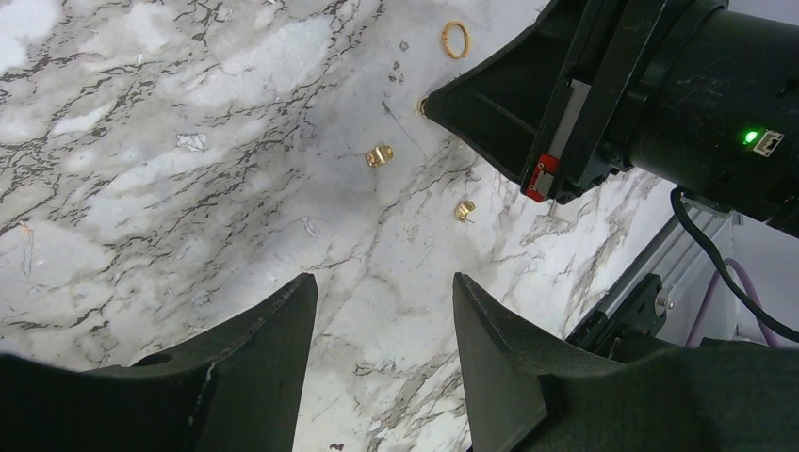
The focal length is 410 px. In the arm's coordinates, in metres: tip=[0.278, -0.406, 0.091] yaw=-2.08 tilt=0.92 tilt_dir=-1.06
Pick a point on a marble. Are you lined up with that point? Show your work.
Marble: at (198, 112)
Where the gripper would land, going straight down: (306, 253)
Gap right in the image ≈ -0.047 m
Gap up in the image ≈ 0.065 m
Image right, in the arm's axes = (cos(yaw), sin(yaw)) = (cos(-2.08), sin(-2.08)) = (-0.487, -0.873)
Image up, in the arm's axes = (-sin(yaw), cos(yaw)) = (0.873, -0.487)
Move = gap right · image right + gap up · image up = -0.047 · (-0.487, -0.873) + 0.065 · (0.873, -0.487) = (0.080, 0.009) m
Target = tip + move = (0.278, -0.406) + (0.080, 0.009) = (0.358, -0.397) m
Distance to move = √(0.080² + 0.009²) = 0.081 m
Lined up (within 0.02 m)? 0.081 ≥ 0.02, so no
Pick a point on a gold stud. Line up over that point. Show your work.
Gold stud: at (381, 154)
Where the gripper would land, going straight down: (306, 253)
Gap right in the image ≈ 0.042 m
Gap up in the image ≈ 0.050 m
Image right, in the arm's axes = (cos(yaw), sin(yaw)) = (cos(-2.08), sin(-2.08)) = (-0.487, -0.873)
Image up, in the arm's axes = (-sin(yaw), cos(yaw)) = (0.873, -0.487)
Move = gap right · image right + gap up · image up = 0.042 · (-0.487, -0.873) + 0.050 · (0.873, -0.487) = (0.023, -0.061) m
Target = tip + move = (0.278, -0.406) + (0.023, -0.061) = (0.301, -0.467) m
Distance to move = √(0.023² + (-0.061)²) = 0.065 m
Lined up before the move (within 0.02 m)? 0.065 ≥ 0.02, so no
